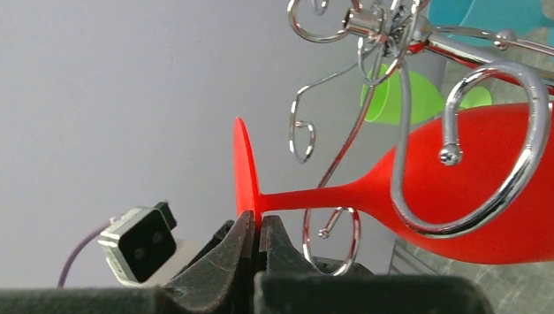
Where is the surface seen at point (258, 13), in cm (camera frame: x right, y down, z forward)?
(-2.9, -22.5, 61.6)

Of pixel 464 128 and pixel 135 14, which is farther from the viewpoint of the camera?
pixel 135 14

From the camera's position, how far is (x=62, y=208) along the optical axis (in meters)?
0.598

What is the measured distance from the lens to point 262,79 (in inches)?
24.85

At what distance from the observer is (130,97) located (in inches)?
23.43

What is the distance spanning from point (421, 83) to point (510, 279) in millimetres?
278

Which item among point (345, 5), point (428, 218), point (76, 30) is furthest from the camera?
point (345, 5)

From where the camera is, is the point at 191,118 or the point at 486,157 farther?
the point at 191,118

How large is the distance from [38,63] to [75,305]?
0.642 metres

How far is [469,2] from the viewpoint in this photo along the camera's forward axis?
1.402ft

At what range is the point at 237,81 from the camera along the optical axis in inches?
24.57

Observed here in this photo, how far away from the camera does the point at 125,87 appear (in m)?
0.591

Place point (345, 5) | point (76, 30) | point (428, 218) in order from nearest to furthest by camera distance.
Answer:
point (428, 218) < point (76, 30) < point (345, 5)

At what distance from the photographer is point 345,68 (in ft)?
2.138

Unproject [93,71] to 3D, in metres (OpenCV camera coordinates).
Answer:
(-0.275, -0.128, 0.579)

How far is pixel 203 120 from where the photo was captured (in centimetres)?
62.2

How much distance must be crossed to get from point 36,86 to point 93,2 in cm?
14.8

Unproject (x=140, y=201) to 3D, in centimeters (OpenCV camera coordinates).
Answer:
(-22.1, 7.2, 62.0)

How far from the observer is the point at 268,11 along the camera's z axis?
618 mm

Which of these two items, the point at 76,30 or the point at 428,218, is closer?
the point at 428,218

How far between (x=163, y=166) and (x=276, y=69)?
9.49 inches

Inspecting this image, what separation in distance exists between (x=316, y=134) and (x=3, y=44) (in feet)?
1.594

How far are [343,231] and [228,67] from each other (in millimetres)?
352
